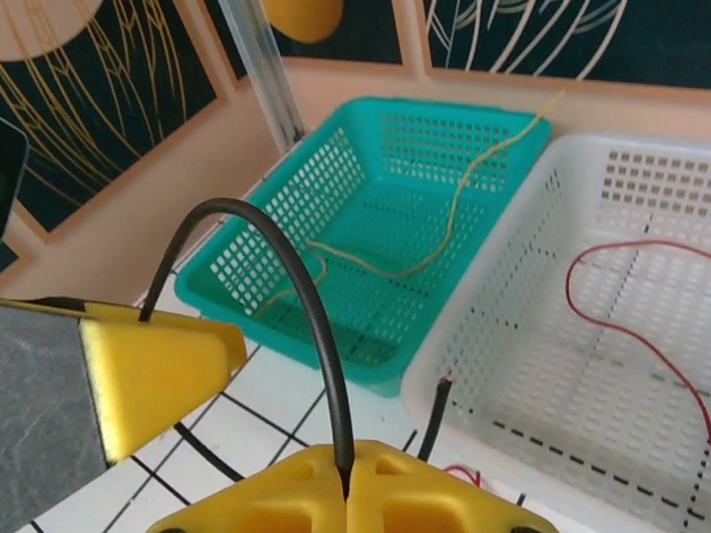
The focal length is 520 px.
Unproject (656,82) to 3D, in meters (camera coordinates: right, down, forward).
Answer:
(0.293, -0.180, 0.521)

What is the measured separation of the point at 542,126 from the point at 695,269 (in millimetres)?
199

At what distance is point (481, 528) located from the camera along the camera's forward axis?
62mm

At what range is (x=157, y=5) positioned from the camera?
25.62 inches

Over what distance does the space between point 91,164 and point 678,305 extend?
2.178 ft

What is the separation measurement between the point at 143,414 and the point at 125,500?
432 millimetres

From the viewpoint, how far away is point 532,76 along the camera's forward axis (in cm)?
58.8

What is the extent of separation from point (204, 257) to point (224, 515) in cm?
47.9

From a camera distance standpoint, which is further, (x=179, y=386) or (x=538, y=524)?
(x=179, y=386)

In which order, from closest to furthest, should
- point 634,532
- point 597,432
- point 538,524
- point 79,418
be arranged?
point 538,524 → point 79,418 → point 634,532 → point 597,432

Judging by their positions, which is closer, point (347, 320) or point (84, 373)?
point (84, 373)

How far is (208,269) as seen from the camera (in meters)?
0.527

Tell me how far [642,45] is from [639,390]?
12.65 inches

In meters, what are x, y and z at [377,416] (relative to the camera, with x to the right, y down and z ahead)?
(0.020, 0.138, 0.473)

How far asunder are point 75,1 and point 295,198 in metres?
0.331

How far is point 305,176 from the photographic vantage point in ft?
2.024

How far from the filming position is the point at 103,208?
0.665 metres

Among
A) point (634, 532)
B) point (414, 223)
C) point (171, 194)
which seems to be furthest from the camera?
point (171, 194)

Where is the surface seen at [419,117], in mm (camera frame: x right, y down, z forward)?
(75, -176, 621)

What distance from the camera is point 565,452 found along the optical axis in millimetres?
410

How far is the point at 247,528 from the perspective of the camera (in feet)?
0.222

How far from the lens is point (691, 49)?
0.485m

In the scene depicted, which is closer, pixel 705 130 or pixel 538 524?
pixel 538 524
